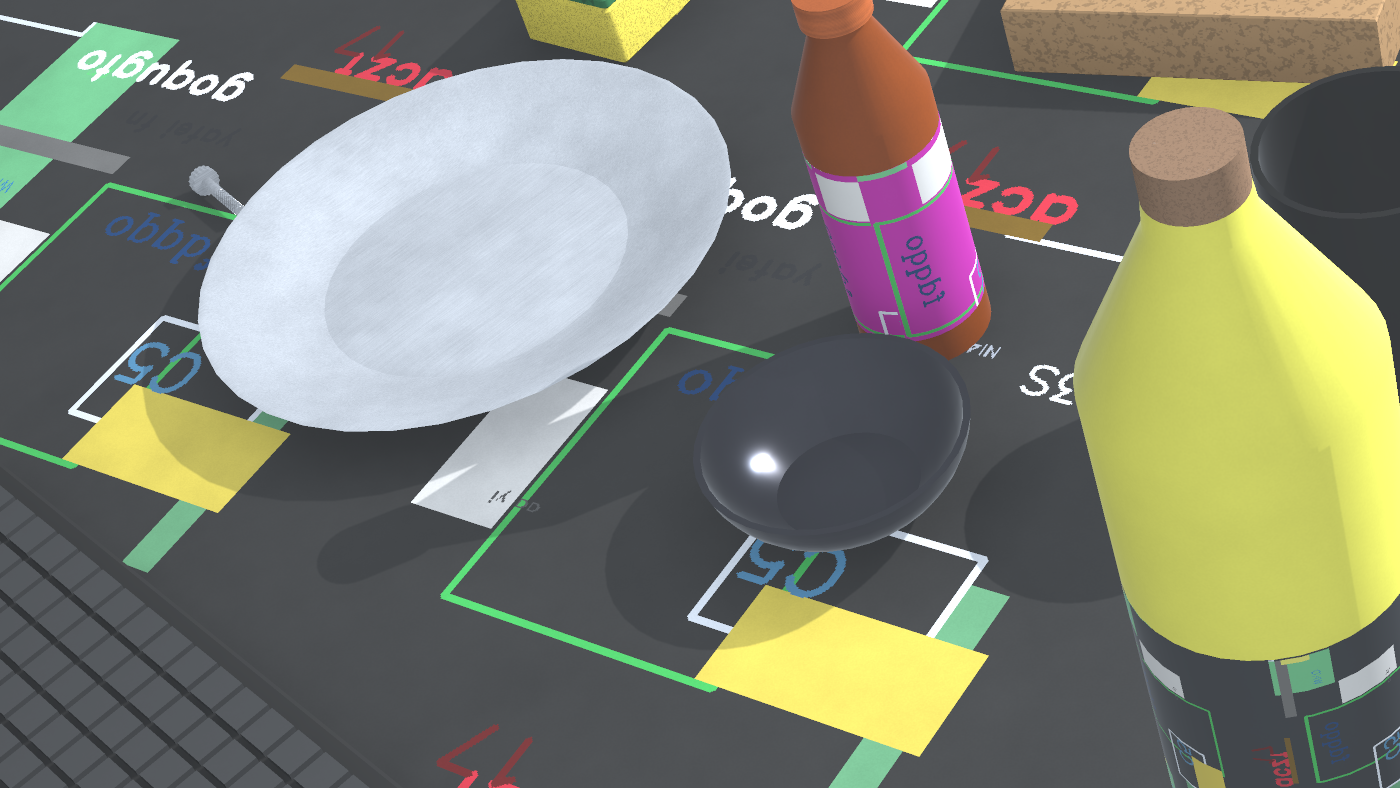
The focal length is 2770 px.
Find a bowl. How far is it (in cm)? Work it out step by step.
Position in the image: (834, 441)
Endpoints: (698, 482), (969, 405)
Size in the image = sqrt((969 - 698)^2 + (482 - 405)^2) = 282 px
True size ≈ 11.1 cm
Depth = focal length * true size / size in the image = 2770 * 11.1 / 282 = 109.0 cm
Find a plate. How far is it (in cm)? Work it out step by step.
Position in the image: (464, 245)
Endpoints: (203, 346), (725, 143)
Size in the image = sqrt((725 - 203)^2 + (346 - 143)^2) = 560 px
True size ≈ 25.6 cm
Depth = focal length * true size / size in the image = 2770 * 25.6 / 560 = 126.6 cm
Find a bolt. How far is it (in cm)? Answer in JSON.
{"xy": [210, 185], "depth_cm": 138.3}
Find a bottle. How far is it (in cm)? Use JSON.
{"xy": [1247, 477], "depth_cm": 74.4}
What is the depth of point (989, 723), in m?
1.01
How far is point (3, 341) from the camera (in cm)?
135.1
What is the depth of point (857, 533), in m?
1.05
